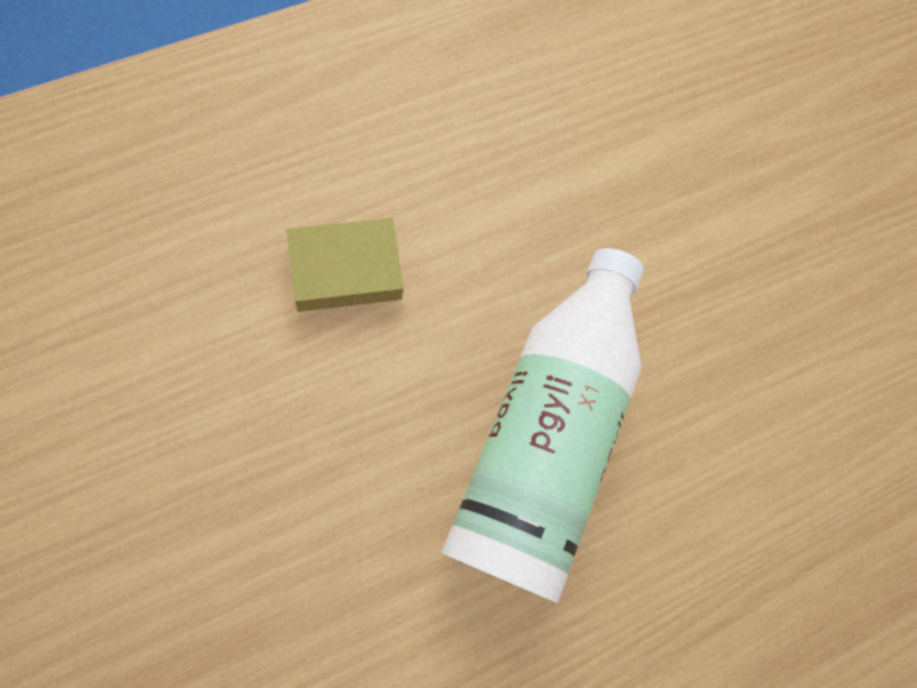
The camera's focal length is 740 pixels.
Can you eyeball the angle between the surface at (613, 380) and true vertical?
64°
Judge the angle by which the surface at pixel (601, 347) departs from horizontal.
2°
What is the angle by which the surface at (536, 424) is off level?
28°
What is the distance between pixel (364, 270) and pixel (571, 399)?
138 mm
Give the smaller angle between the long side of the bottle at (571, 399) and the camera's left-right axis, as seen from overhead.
67°
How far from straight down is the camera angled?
15°
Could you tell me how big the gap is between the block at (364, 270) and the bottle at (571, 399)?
76 mm
